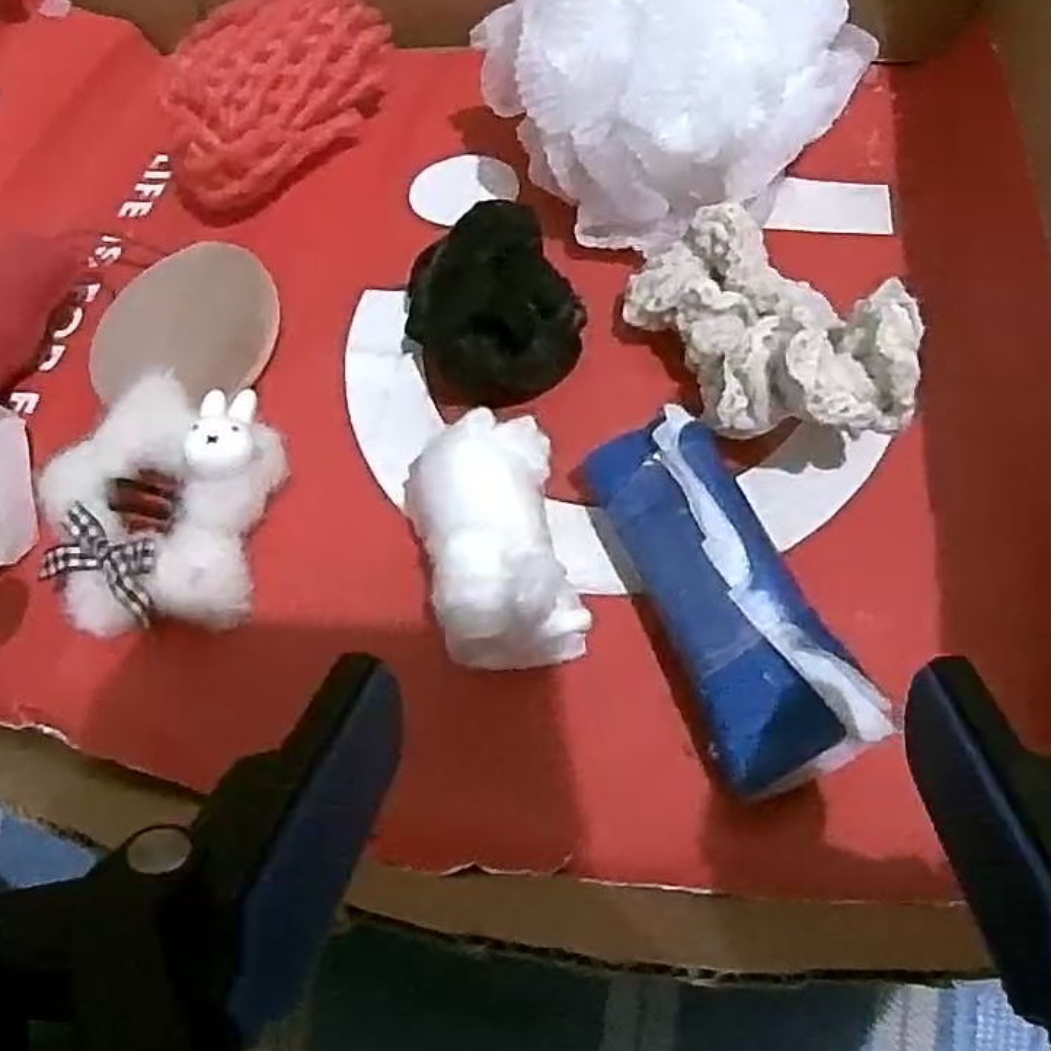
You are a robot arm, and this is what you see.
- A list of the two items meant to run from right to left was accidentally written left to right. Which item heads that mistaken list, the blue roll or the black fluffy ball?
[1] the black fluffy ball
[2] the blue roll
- 1
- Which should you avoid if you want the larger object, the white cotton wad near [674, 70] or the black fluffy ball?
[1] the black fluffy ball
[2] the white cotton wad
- 1
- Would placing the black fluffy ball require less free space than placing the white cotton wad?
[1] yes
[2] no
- 1
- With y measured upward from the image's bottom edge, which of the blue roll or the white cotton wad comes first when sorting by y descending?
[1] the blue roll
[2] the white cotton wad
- 2
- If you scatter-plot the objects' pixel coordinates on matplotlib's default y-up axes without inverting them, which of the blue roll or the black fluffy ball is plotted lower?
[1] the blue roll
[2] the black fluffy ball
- 2
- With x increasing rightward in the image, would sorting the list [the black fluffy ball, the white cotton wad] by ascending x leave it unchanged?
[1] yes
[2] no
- 1
